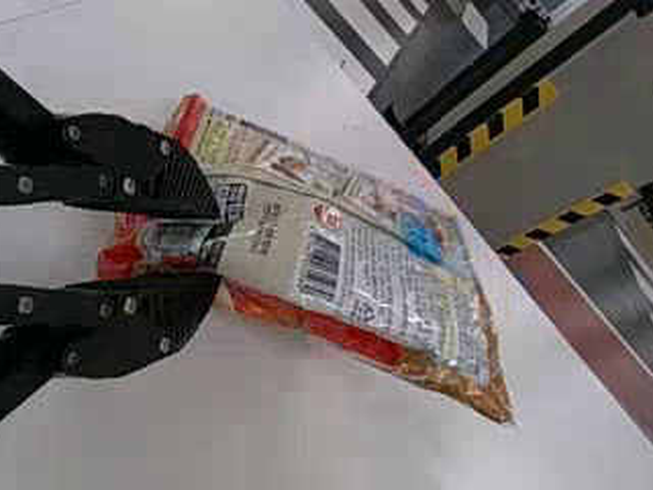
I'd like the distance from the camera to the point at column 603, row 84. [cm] Roughly 179.4 centimeters.
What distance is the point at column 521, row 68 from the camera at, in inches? Roughly 84.2 inches.
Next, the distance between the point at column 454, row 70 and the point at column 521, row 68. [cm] Roughly 215.2 centimeters.
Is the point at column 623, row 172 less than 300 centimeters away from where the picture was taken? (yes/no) Yes.
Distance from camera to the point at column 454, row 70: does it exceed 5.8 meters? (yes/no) No.
